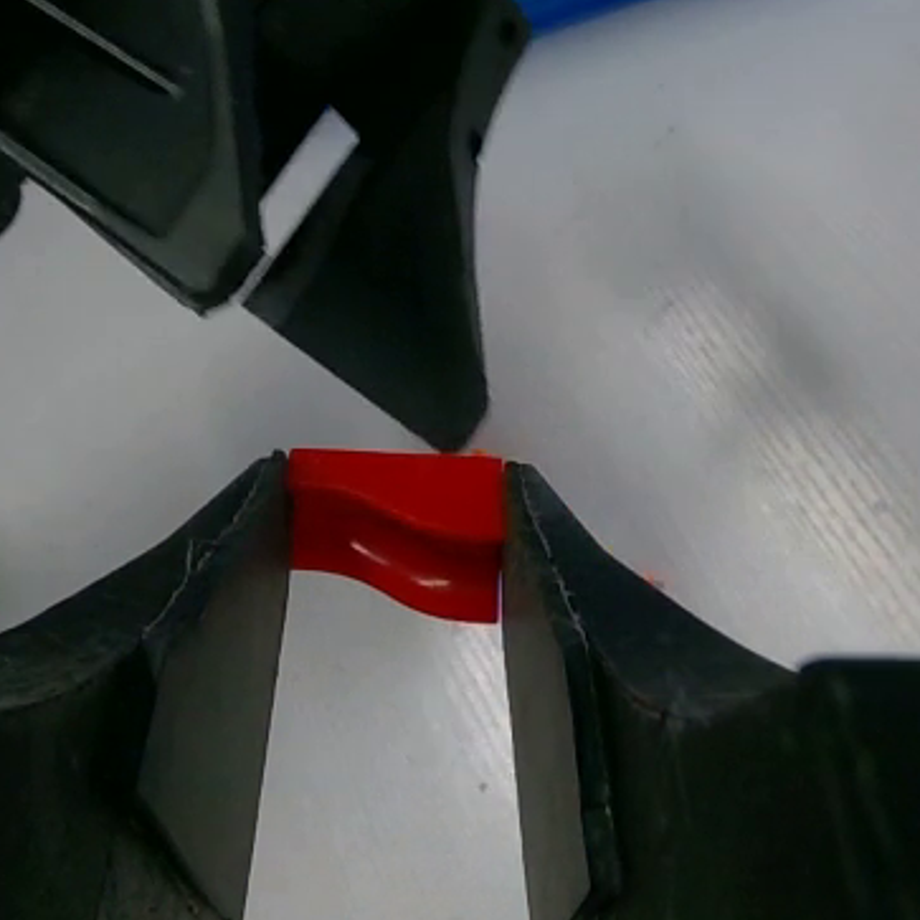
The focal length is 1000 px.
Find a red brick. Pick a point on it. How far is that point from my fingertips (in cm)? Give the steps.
Where the fingertips would meet: pixel (394, 486), depth: about 14.9 cm
Red brick: pixel (391, 528), depth: about 13.7 cm
Forward = object depth - fingertip depth = 13.7 - 14.9 = -1.2 cm
Right of the fingertips: about 0.0 cm
Down from the fingertips: about 0.4 cm
Total distance = sqrt(forward^2 + right^2 + down^2) = sqrt((-1.2)^2 + 0.0^2 + 0.4^2) = 1.3 cm
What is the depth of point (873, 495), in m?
0.355
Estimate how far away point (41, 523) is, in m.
0.527
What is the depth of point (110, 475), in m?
0.517
